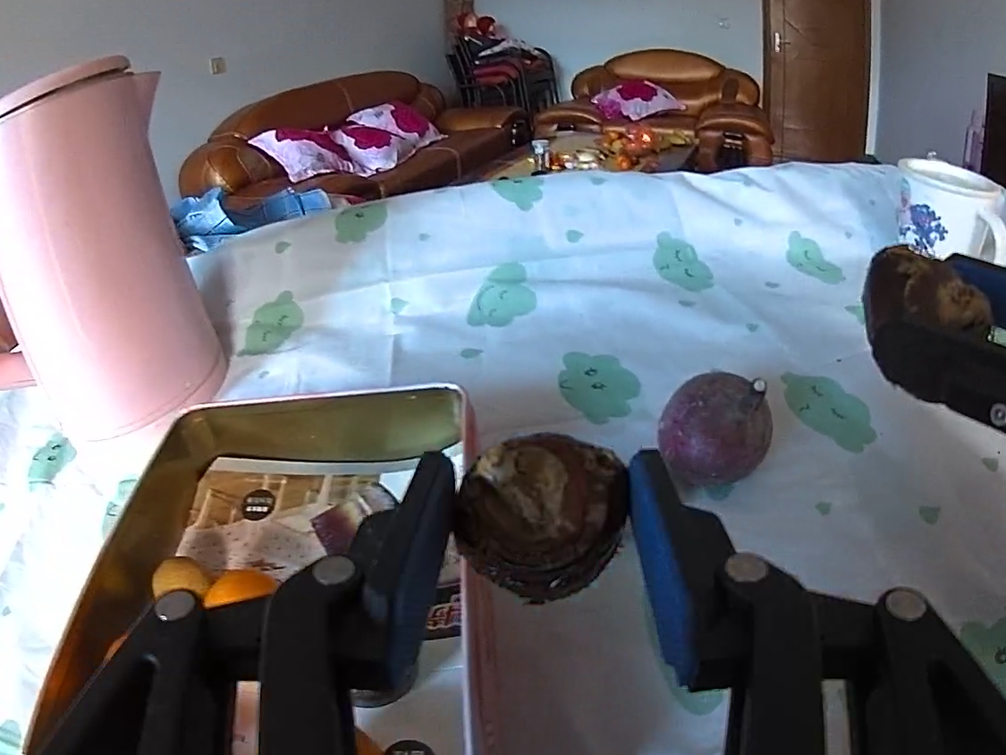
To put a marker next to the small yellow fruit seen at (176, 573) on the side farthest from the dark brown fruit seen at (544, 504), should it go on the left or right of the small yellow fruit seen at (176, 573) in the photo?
left
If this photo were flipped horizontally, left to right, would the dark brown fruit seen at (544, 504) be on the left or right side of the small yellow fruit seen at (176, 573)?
left
